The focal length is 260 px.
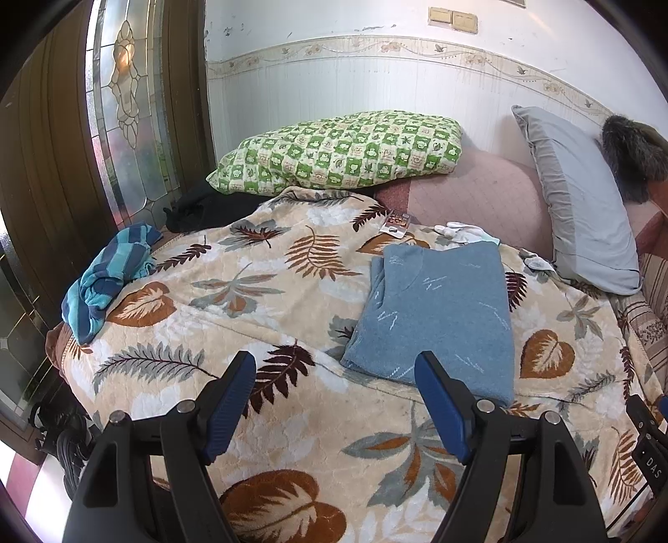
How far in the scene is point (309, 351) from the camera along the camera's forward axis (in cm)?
31.3

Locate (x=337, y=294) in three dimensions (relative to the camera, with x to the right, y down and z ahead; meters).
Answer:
(0.006, 0.011, 0.416)

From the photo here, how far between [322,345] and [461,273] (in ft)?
0.822

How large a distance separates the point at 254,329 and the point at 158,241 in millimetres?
427

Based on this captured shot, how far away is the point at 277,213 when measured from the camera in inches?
23.38

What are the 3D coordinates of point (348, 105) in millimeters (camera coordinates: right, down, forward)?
(56, -670, 767)

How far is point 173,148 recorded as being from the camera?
80.6 cm

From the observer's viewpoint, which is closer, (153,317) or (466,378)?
(466,378)

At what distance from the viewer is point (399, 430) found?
25.0 cm

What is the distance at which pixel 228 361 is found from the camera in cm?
30.4

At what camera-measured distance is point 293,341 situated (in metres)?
0.321

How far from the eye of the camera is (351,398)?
0.281 meters

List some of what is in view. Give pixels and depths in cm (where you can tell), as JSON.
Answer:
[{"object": "leaf-patterned blanket", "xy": [259, 301], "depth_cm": 39.5}, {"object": "folded blue garment", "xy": [438, 313], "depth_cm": 32.8}, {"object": "stained-glass door", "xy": [125, 113]}, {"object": "green checked pillow", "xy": [337, 159], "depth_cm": 54.2}, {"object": "crumpled blue striped garment", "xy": [109, 280]}]

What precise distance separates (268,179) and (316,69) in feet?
1.871

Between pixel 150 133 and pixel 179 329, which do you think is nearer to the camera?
pixel 179 329

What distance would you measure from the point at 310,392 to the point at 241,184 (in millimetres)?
513

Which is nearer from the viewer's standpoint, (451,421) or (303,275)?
(451,421)

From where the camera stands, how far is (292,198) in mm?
631
